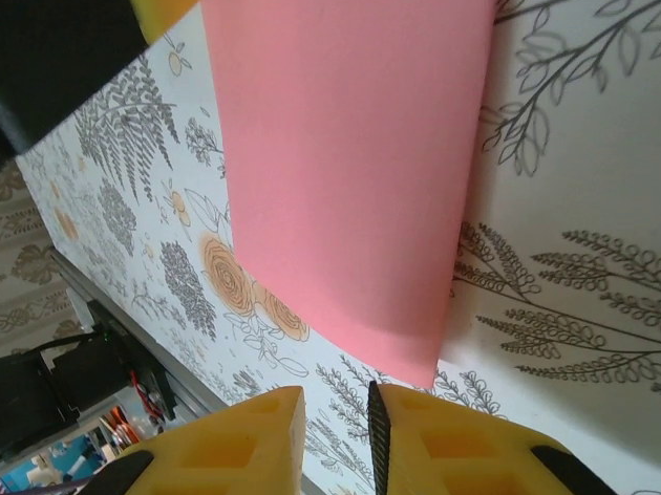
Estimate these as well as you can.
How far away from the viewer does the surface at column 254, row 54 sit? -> 11.0 cm
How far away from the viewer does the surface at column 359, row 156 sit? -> 9.7 cm
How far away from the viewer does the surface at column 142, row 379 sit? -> 41.1 cm
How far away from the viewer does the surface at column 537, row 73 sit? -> 6.6 cm
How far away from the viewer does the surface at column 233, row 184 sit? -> 14.6 cm
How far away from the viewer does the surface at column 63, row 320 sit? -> 69.2 cm
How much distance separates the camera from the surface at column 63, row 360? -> 40.0 cm
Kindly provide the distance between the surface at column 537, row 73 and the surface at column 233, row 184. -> 10.6 cm
